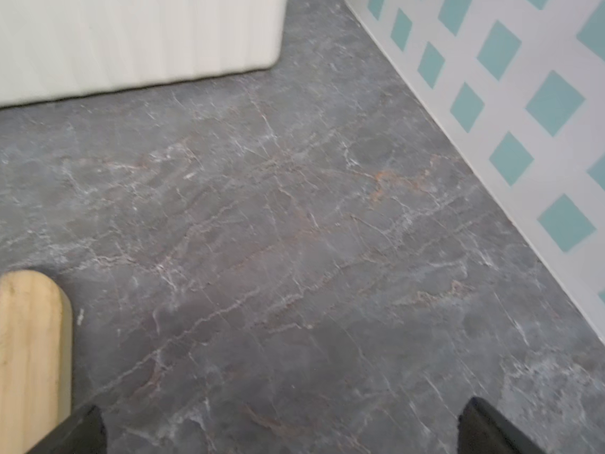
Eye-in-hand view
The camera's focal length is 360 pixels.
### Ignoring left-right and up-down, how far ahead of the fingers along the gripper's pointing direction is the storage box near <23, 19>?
17.5 cm along the approach axis.

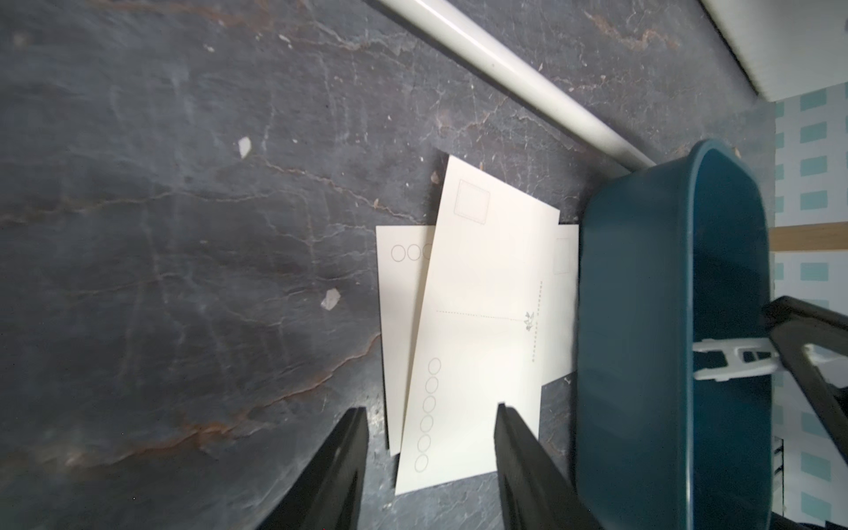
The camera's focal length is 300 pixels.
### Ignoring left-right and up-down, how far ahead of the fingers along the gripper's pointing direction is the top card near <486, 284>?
7.2 cm along the approach axis.

